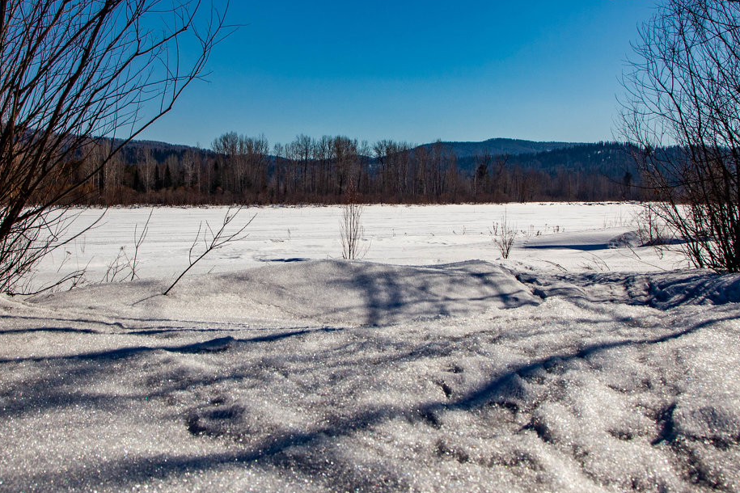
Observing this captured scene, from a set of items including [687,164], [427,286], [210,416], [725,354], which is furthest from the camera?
[687,164]

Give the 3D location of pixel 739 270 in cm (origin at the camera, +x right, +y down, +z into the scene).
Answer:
(331, 21, 411)

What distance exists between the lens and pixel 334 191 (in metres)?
58.7

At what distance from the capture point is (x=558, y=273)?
4438 mm

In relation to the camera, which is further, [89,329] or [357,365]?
[89,329]

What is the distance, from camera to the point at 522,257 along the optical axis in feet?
25.5

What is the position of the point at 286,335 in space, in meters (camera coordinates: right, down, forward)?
(-0.36, 0.39, 2.11)

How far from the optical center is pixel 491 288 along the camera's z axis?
12.3ft

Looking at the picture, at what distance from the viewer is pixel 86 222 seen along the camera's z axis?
641 inches

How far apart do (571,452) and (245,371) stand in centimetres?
107

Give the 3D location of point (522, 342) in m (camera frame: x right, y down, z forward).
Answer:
(0.63, 0.40, 1.93)

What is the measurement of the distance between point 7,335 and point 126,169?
214 ft

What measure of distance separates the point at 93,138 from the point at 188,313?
47.2 inches

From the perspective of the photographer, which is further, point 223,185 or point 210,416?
point 223,185

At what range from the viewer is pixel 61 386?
146cm

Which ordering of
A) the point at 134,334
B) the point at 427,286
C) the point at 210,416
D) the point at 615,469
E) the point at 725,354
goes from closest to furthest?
the point at 615,469 → the point at 210,416 → the point at 725,354 → the point at 134,334 → the point at 427,286

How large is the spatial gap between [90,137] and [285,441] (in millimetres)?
2561

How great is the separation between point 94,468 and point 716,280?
3992 mm

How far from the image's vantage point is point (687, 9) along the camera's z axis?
13.9ft

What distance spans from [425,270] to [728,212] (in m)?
2.82

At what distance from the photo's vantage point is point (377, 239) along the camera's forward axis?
11.2 m

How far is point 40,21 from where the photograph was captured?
2700 mm

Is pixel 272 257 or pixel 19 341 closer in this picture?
pixel 19 341
